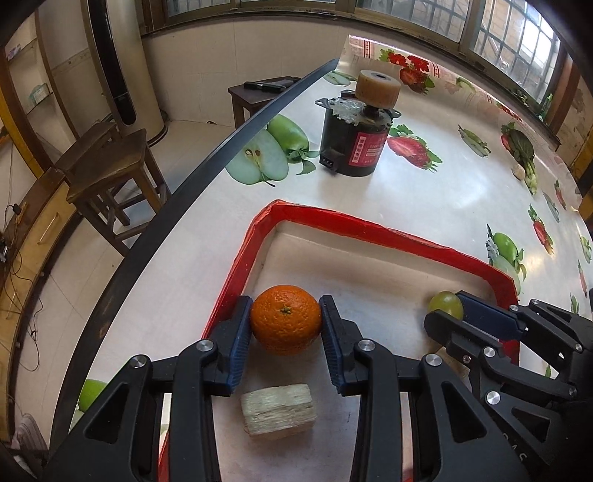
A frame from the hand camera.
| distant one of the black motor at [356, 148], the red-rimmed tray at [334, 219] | the black motor |
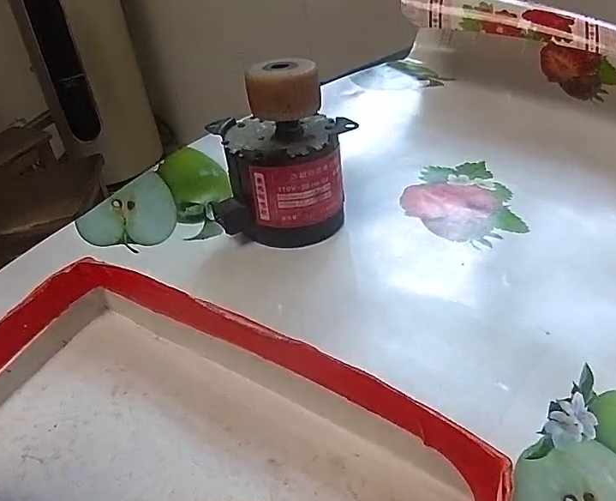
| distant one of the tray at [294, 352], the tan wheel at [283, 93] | the tan wheel |
